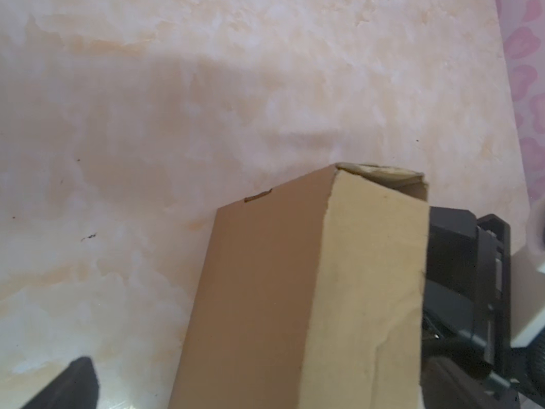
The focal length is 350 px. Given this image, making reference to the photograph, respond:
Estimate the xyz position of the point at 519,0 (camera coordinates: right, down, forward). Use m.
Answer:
(0.460, -0.357, 0.637)

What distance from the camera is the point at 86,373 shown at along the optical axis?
9.1 cm

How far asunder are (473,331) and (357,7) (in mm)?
343

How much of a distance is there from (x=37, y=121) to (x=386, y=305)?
0.725 ft

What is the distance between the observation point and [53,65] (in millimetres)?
215

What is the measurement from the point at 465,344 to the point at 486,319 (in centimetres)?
1.8

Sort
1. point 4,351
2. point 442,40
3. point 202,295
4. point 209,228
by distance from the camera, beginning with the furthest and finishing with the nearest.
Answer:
point 442,40 > point 209,228 > point 202,295 > point 4,351

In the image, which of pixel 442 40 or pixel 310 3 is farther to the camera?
pixel 442 40

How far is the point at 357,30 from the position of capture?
391 millimetres

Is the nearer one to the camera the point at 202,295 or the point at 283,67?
the point at 202,295

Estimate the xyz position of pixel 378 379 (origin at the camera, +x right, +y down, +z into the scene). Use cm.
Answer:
(4.0, 6.2, 13.9)

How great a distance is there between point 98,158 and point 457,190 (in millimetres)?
446

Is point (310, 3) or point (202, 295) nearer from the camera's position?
point (202, 295)

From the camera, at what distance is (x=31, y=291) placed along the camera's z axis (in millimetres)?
202

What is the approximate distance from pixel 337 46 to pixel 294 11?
62 millimetres

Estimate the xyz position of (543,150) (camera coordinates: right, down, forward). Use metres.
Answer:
(0.493, -0.094, 0.644)

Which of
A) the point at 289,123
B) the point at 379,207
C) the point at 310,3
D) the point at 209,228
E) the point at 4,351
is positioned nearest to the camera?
the point at 379,207

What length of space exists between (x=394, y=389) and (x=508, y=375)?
0.10 m

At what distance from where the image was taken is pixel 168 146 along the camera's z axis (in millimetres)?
255

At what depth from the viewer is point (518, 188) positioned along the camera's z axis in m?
0.59

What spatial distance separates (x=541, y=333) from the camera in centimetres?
20.7

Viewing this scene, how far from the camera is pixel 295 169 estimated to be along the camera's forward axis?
32.2 centimetres

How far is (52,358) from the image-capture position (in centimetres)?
20.7
